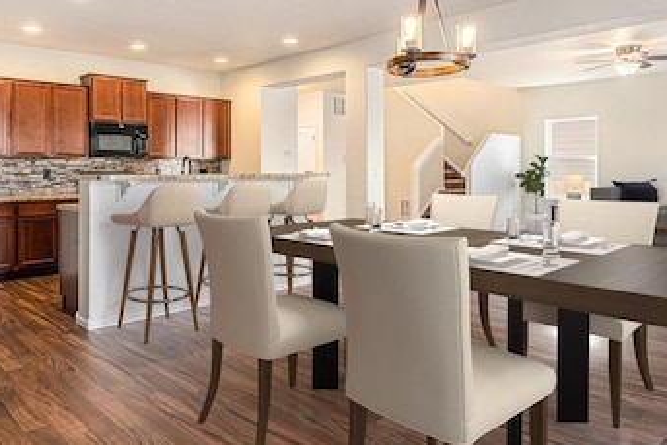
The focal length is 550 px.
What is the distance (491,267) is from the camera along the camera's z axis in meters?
1.97

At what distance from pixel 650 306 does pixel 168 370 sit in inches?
94.6

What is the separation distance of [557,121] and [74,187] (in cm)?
758

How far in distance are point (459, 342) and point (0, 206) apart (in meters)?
5.11

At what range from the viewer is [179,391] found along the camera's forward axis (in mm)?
2776

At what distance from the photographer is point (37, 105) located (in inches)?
216

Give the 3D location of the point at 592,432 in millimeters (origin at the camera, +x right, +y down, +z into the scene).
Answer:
(1068, 864, 2440)

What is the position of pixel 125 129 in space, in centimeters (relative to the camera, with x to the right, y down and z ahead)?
(-245, -110, 620)

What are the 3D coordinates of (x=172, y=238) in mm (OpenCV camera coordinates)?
(-1310, 114, 4353)

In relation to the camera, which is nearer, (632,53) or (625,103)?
(632,53)

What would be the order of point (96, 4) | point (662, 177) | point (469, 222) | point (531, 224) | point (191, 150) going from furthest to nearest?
1. point (662, 177)
2. point (191, 150)
3. point (96, 4)
4. point (469, 222)
5. point (531, 224)

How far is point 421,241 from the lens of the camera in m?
1.48

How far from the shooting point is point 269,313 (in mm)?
2147

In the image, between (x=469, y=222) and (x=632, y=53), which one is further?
(x=632, y=53)

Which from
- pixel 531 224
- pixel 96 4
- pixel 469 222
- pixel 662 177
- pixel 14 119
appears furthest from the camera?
pixel 662 177

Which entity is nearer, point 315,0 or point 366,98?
point 315,0

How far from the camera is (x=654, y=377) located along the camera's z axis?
3038mm

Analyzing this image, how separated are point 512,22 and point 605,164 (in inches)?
204

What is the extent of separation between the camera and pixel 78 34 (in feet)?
17.0

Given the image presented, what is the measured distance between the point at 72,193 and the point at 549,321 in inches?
211

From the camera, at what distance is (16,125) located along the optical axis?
5347 millimetres

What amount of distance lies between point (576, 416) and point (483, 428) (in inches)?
44.7

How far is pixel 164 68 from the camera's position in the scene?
6.82 m
